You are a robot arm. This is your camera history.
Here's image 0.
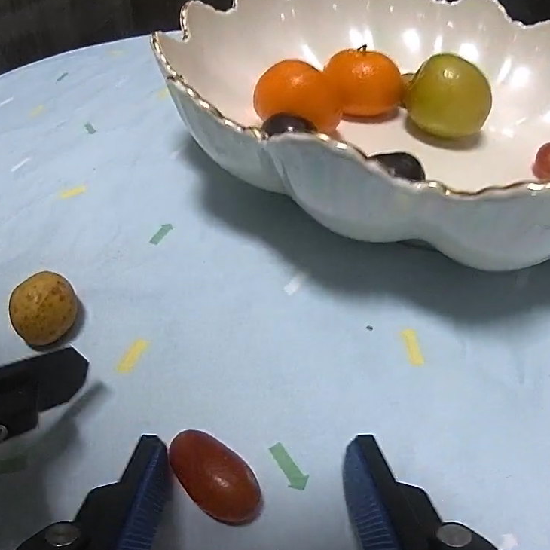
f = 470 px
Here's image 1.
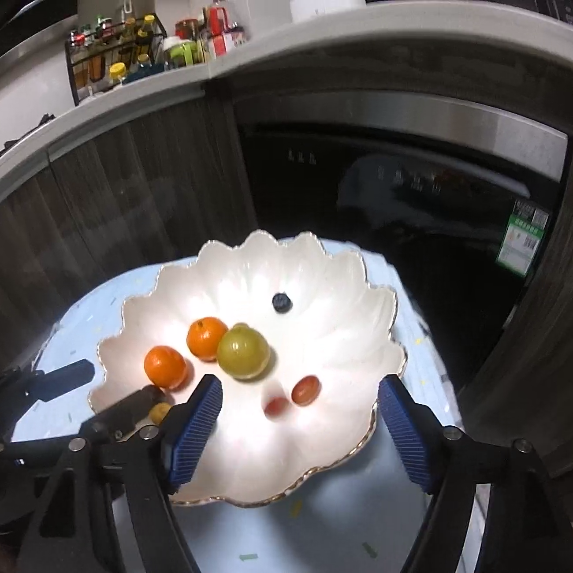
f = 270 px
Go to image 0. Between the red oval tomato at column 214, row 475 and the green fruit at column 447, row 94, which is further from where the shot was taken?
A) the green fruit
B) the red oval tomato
A)
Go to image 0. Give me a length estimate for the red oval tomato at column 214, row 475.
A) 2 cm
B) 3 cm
B)
